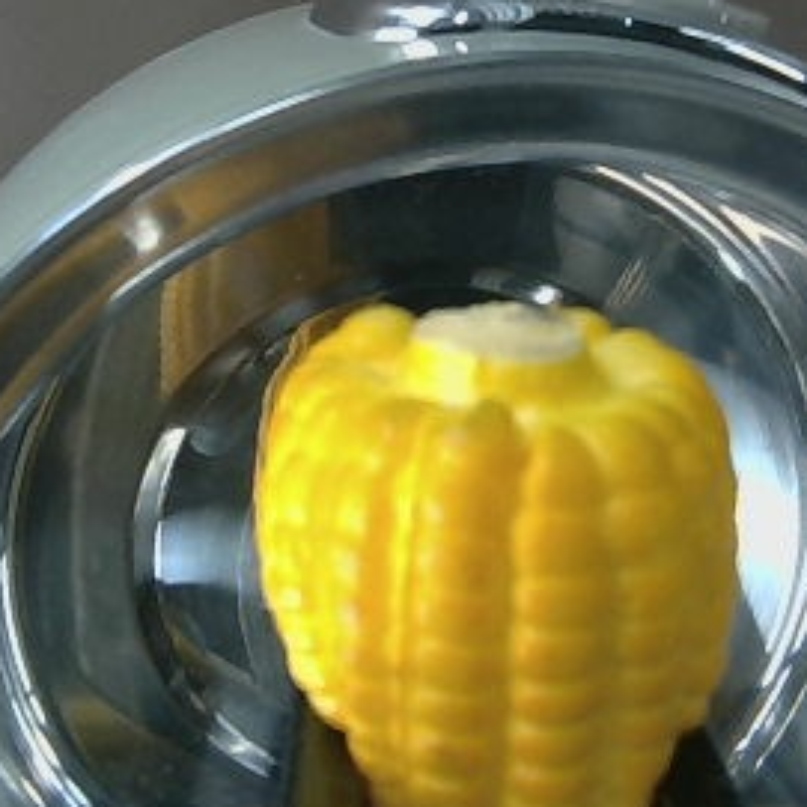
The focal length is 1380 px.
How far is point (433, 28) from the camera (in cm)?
22.2
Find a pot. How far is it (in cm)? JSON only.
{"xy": [105, 299], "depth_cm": 21.2}
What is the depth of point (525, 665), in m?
0.13
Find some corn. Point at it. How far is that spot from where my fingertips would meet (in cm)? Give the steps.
Where the fingertips would meet: at (486, 755), depth ≈ 16.0 cm
Corn: at (495, 495), depth ≈ 12.4 cm
Forward = object depth − fingertip depth = 12.4 − 16.0 = -3.6 cm
Right of the fingertips ≈ -0.2 cm
Down from the fingertips ≈ -3.7 cm
Total distance = √(forward² + right² + down²) = √((-3.6)² + (-0.2)² + (-3.7)²) = 5.2 cm
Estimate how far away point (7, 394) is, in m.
0.21
